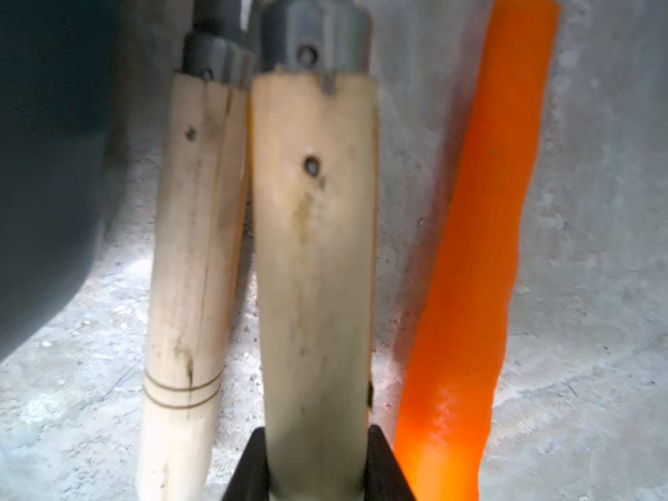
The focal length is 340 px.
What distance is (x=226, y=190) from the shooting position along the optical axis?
81 mm

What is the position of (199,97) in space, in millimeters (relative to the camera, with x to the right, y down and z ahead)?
(-30, -32, 74)

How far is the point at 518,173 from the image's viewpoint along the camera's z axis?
0.288 ft

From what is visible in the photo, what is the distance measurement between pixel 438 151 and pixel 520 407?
90 mm

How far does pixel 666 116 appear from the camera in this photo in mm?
95

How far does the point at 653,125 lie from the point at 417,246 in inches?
2.64

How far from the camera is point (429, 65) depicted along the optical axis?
0.293 feet

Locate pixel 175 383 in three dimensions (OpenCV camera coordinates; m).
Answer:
(-0.045, 0.035, 0.093)

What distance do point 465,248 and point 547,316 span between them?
44 millimetres

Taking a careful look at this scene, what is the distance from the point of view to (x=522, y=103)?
8.3 centimetres

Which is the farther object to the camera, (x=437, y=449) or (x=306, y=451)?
(x=437, y=449)

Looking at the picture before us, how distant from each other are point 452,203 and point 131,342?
0.372 ft

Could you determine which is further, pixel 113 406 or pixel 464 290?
pixel 113 406

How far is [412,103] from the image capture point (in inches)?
3.63

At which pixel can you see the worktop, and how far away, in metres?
(633,265), 0.108 metres

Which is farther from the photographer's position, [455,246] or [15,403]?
[15,403]

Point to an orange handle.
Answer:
(474, 245)

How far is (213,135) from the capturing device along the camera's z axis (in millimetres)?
76

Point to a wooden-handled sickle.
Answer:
(312, 245)

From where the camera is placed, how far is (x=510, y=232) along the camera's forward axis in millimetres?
92
